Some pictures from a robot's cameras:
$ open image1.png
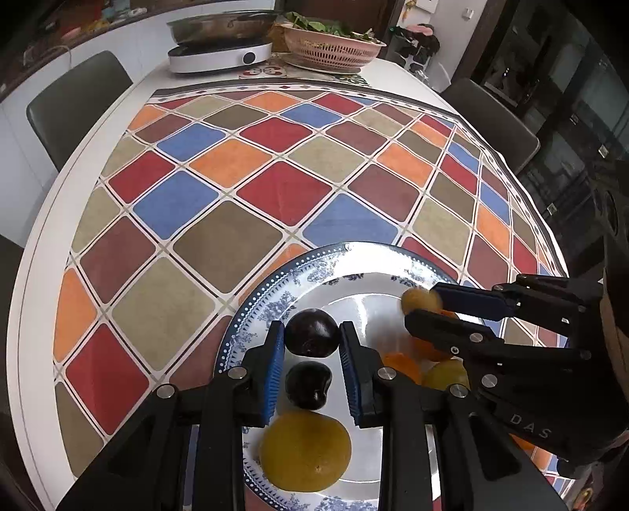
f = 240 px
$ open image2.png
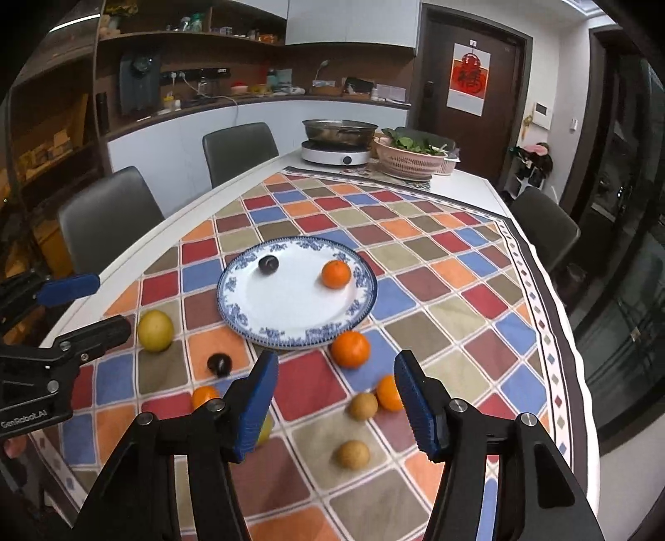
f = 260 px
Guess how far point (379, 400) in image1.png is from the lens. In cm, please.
The camera sees point (379, 400) in image1.png at a depth of 6.8cm.
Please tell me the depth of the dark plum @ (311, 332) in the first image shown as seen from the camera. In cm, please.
From where the picture was taken, the dark plum @ (311, 332) in the first image shown is about 10.9cm away.
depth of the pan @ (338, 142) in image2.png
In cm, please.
The depth of the pan @ (338, 142) in image2.png is 72.8cm.
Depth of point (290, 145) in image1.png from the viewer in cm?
The camera is separated from point (290, 145) in image1.png by 25.3cm.
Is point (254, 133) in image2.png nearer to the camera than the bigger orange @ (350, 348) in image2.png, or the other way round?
Of the two, the bigger orange @ (350, 348) in image2.png and point (254, 133) in image2.png, the one nearest the camera is the bigger orange @ (350, 348) in image2.png.
